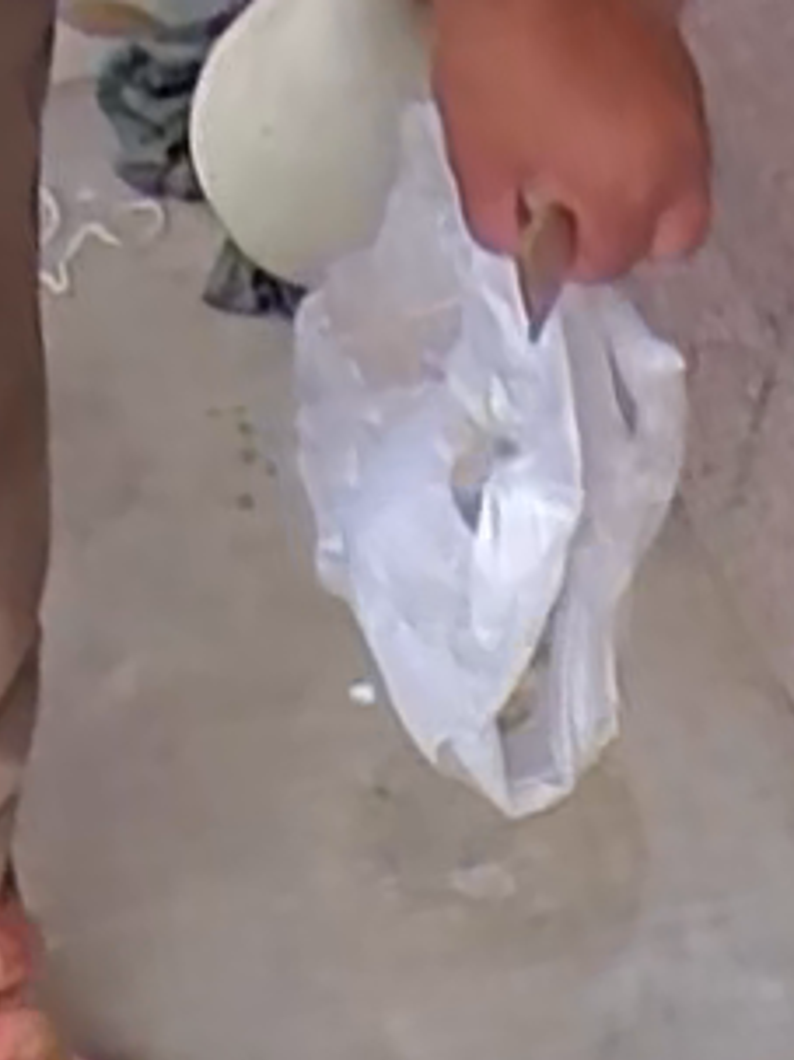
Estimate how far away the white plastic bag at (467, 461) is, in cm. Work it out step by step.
Edge pixels: (413, 107), (530, 815)
Physical span: about 24.3 cm
Span in pixels = sqrt((530 - 413)^2 + (815 - 107)^2) = 718 px
Focal length: about 2140 px
Distance from the camera = focal length * physical span / span in pixels = 2140 * 24.3 / 718 = 72.4 cm
